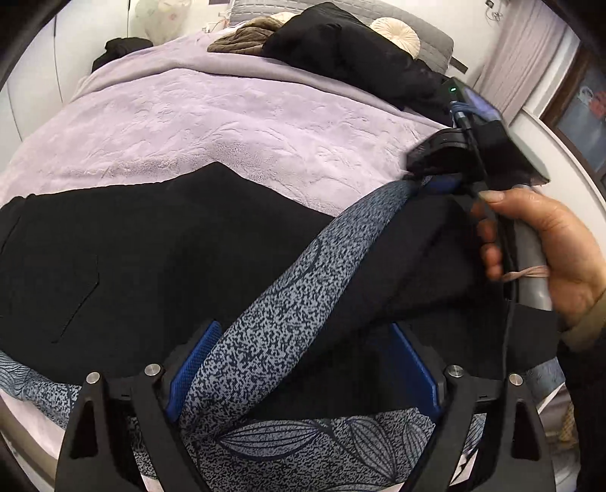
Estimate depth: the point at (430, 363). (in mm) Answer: 74mm.
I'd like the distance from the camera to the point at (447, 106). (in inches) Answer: 17.1in.
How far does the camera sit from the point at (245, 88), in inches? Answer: 12.0in.
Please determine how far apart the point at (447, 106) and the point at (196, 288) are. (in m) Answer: 0.683m.
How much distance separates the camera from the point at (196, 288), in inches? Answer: 4.9in.
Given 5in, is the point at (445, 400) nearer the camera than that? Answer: Yep.
